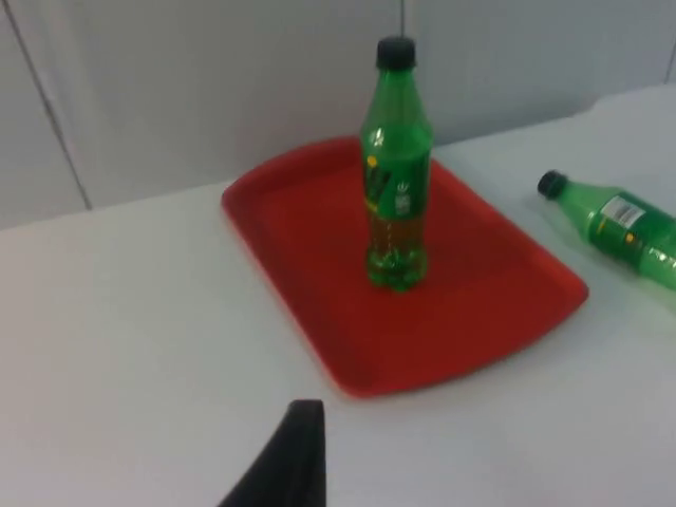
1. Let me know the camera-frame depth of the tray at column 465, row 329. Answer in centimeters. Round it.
About 58 cm.
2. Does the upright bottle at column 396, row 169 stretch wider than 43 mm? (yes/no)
yes
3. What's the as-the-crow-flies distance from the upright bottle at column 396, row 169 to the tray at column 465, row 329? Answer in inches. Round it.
Best guess: 6 in.
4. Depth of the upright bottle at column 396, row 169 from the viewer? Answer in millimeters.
It's about 520 mm away.
